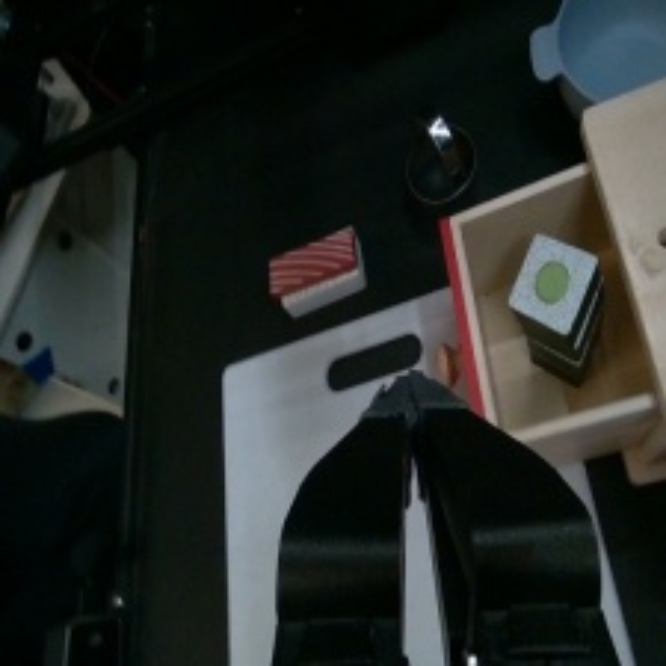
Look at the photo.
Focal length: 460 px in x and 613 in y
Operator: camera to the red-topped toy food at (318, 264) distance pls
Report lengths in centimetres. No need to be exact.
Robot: Approx. 39 centimetres.
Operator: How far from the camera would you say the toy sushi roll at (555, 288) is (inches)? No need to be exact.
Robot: Approx. 10 inches.
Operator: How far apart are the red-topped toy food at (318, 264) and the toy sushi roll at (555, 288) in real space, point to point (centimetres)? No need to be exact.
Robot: Approx. 20 centimetres.
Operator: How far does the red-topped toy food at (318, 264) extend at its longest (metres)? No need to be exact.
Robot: Approx. 0.08 metres.
